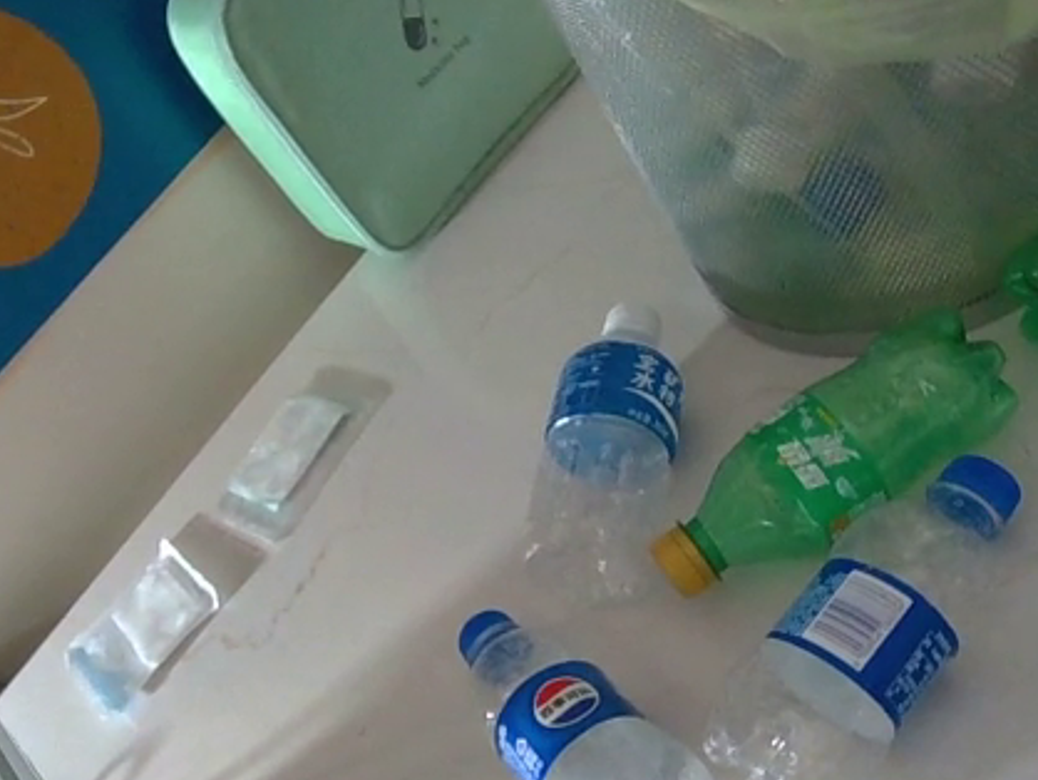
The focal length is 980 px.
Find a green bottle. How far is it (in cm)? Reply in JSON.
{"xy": [925, 396], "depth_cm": 39.1}
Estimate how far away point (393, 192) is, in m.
0.70
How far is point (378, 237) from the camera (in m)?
0.71
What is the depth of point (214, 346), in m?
0.79
